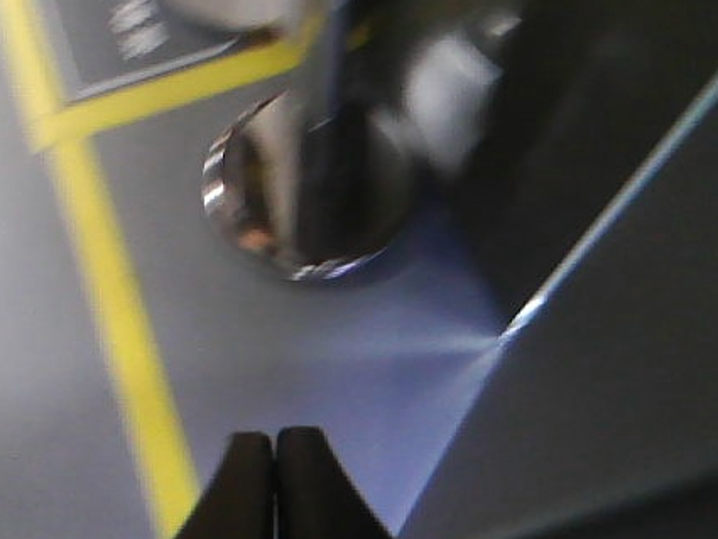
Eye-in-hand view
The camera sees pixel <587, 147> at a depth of 0.81 m.
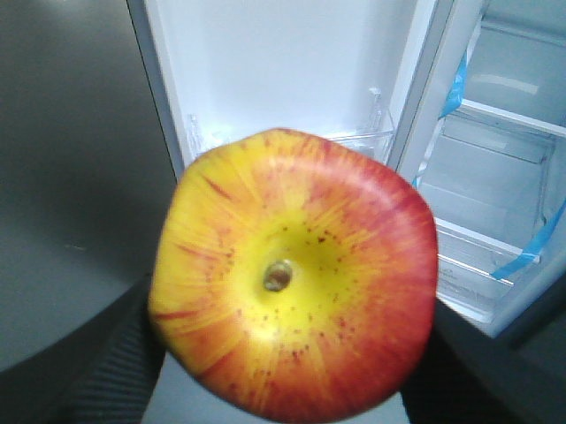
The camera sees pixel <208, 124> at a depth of 0.58 m.
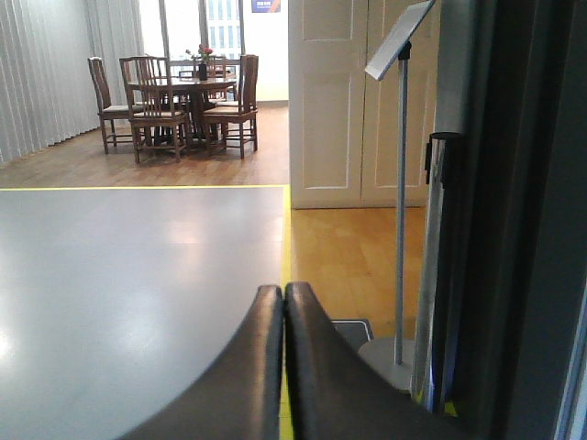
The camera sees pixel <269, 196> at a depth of 3.27 m.
